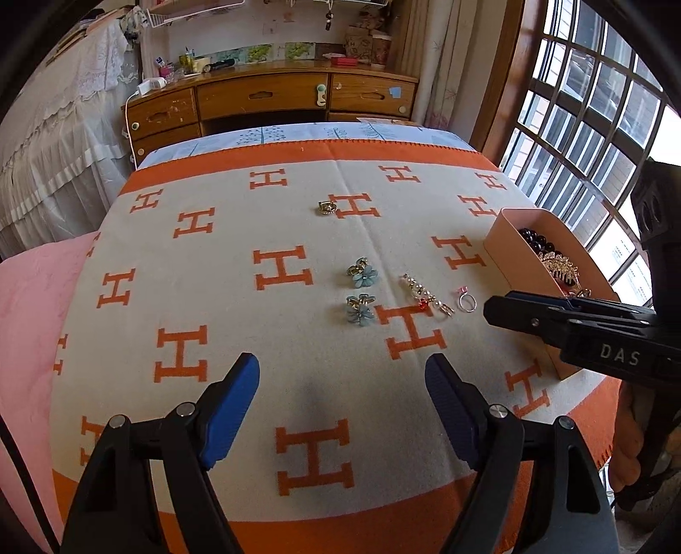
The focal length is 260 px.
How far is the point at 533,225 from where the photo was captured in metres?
0.26

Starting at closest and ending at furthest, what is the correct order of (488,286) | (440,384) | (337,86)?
1. (440,384)
2. (488,286)
3. (337,86)

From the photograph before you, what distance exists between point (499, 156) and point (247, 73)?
0.96 m

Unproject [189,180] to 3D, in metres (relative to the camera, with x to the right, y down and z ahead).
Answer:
(-0.206, -0.150, 0.296)

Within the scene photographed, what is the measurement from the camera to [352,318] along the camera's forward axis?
191 mm

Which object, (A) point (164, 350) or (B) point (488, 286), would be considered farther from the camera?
(B) point (488, 286)

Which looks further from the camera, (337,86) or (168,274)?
(337,86)

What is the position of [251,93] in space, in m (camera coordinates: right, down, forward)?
(-0.317, -0.710, 0.718)

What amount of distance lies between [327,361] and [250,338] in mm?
57

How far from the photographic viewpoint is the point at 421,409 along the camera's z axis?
0.510ft

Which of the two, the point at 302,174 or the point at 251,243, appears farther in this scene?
the point at 302,174

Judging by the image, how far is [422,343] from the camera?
185mm

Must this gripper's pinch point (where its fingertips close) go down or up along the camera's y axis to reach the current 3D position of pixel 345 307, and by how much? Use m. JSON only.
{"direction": "up", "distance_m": 0.021}

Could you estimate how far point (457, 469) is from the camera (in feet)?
0.42

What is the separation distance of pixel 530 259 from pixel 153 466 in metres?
0.35

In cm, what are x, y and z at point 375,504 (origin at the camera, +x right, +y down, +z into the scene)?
(2.2, 13.0, 11.7)

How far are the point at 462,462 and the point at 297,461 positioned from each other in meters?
0.11

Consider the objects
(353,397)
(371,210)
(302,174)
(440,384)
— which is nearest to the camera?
(440,384)

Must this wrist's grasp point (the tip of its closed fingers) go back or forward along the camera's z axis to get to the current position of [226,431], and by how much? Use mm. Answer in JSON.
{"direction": "back", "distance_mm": 56}

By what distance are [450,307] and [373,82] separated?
0.95 metres

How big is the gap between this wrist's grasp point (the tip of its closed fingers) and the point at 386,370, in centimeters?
5.6

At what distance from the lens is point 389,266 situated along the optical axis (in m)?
0.23

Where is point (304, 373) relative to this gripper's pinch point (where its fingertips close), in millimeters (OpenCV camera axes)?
(-23, 21, 36)

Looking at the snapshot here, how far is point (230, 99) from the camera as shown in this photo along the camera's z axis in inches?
28.16

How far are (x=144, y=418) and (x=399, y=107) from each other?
1144mm

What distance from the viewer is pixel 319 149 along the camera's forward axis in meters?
0.35

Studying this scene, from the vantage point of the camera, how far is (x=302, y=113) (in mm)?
832
